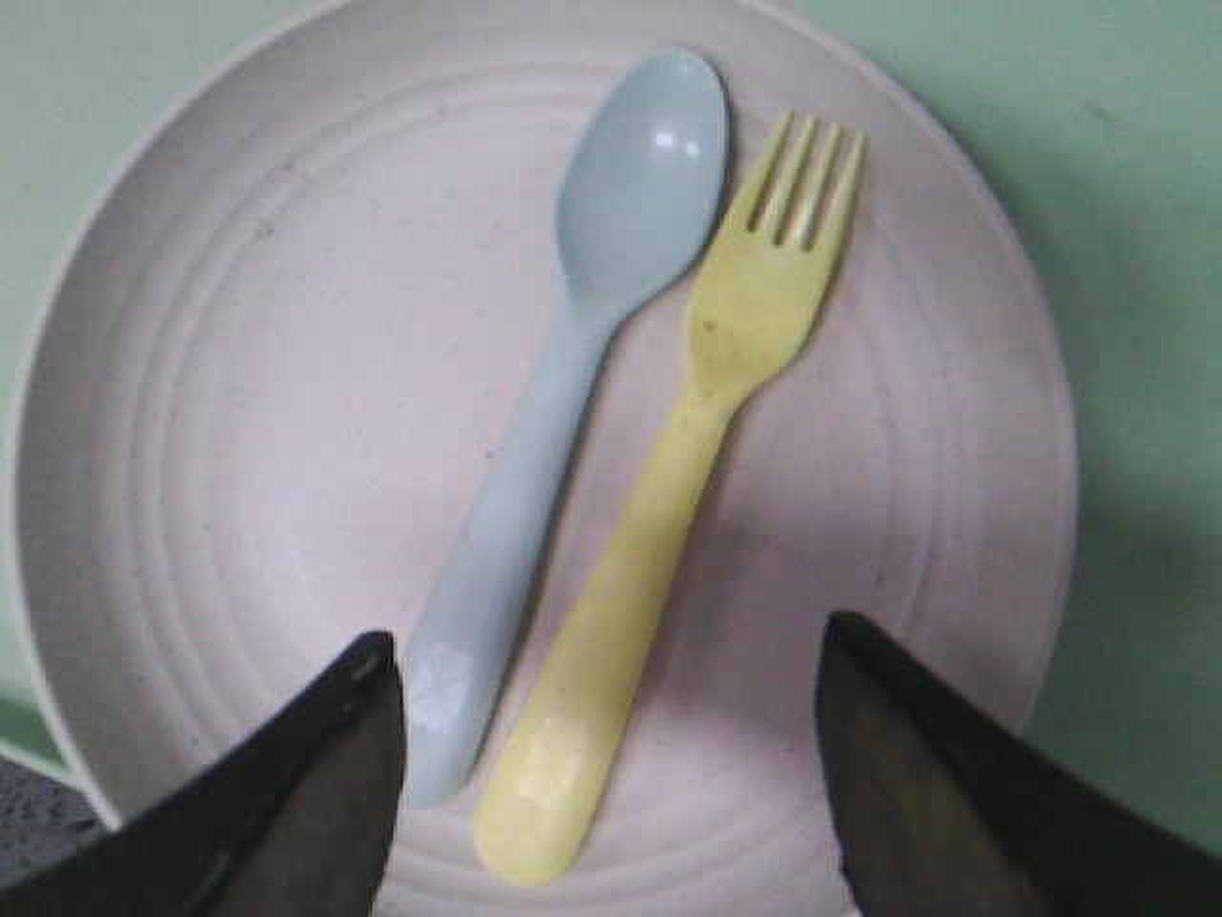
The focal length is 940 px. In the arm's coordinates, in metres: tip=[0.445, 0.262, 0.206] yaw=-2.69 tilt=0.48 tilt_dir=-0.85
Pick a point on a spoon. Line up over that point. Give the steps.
Spoon: pixel (638, 199)
Going straight down, the gripper lands at: (679, 629)
Offset right in the picture ≈ -0.004 m
Offset up in the picture ≈ 0.088 m
Picture right, in the arm's axes = (cos(yaw), sin(yaw)) = (cos(-2.69), sin(-2.69)) = (-0.900, -0.436)
Picture up, in the arm's axes = (-sin(yaw), cos(yaw)) = (0.436, -0.900)
Move = offset right · picture right + offset up · picture up = -0.004 · (-0.900, -0.436) + 0.088 · (0.436, -0.900) = (0.042, -0.077) m
Goal = tip + move = (0.445, 0.262) + (0.042, -0.077) = (0.487, 0.185) m
Distance to move = √(0.042² + (-0.077)²) = 0.088 m
Lined up already (within 0.02 m)? 0.088 ≥ 0.02, so no
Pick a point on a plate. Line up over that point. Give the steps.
Plate: pixel (298, 314)
Going straight down, the gripper lands at: (679, 629)
Offset right in the picture ≈ -0.078 m
Offset up in the picture ≈ 0.068 m
Picture right, in the arm's axes = (cos(yaw), sin(yaw)) = (cos(-2.69), sin(-2.69)) = (-0.900, -0.436)
Picture up, in the arm's axes = (-sin(yaw), cos(yaw)) = (0.436, -0.900)
Move = offset right · picture right + offset up · picture up = -0.078 · (-0.900, -0.436) + 0.068 · (0.436, -0.900) = (0.100, -0.027) m
Goal = tip + move = (0.445, 0.262) + (0.100, -0.027) = (0.545, 0.235) m
Distance to move = √(0.100² + (-0.027)²) = 0.104 m
Lined up already (within 0.02 m)? 0.104 ≥ 0.02, so no
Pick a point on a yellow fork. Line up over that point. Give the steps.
Yellow fork: pixel (774, 253)
Going straight down, the gripper lands at: (679, 629)
Offset right in the picture ≈ 0.023 m
Offset up in the picture ≈ 0.075 m
Picture right, in the arm's axes = (cos(yaw), sin(yaw)) = (cos(-2.69), sin(-2.69)) = (-0.900, -0.436)
Picture up, in the arm's axes = (-sin(yaw), cos(yaw)) = (0.436, -0.900)
Move = offset right · picture right + offset up · picture up = 0.023 · (-0.900, -0.436) + 0.075 · (0.436, -0.900) = (0.012, -0.078) m
Goal = tip + move = (0.445, 0.262) + (0.012, -0.078) = (0.457, 0.184) m
Distance to move = √(0.012² + (-0.078)²) = 0.079 m
Lined up already (within 0.02 m)? 0.079 ≥ 0.02, so no
